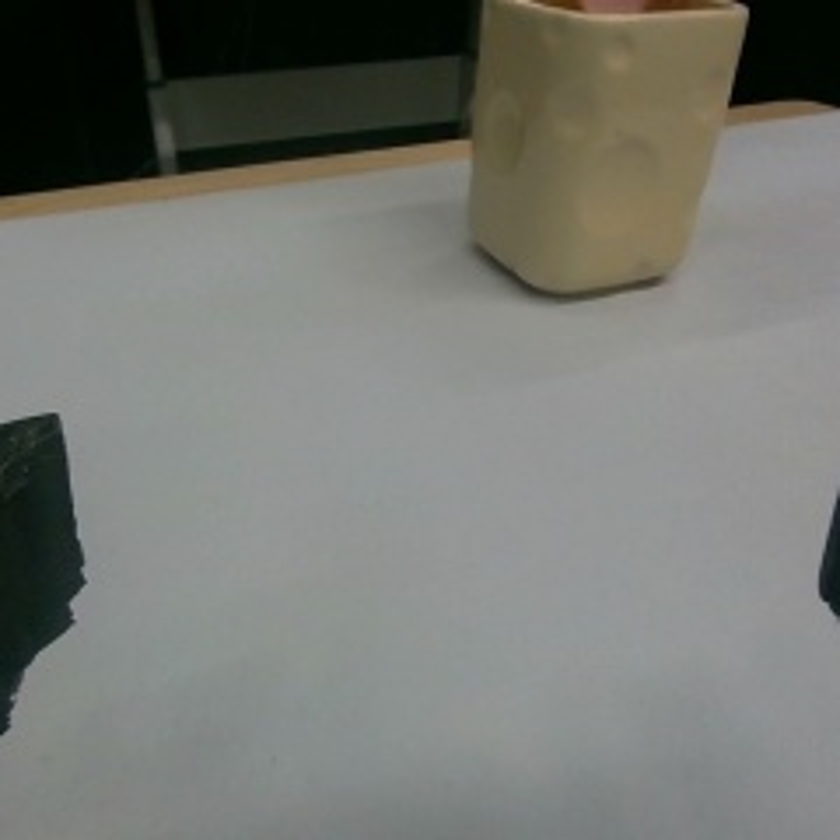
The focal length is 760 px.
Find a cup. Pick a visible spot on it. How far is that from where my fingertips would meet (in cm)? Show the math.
Where the fingertips would meet: pixel (442, 471), depth ≈ 11.4 cm
Cup: pixel (603, 85), depth ≈ 27.2 cm
Ahead = object depth - fingertip depth = 27.2 - 11.4 = 15.8 cm
Right of the fingertips ≈ 7.1 cm
Down from the fingertips ≈ -12.8 cm
Distance = √(ahead² + right² + down²) = √(15.8² + 7.1² + (-12.8)²) = 21.5 cm
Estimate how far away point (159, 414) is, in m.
0.26
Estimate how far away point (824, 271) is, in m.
0.35
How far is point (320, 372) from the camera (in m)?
0.28
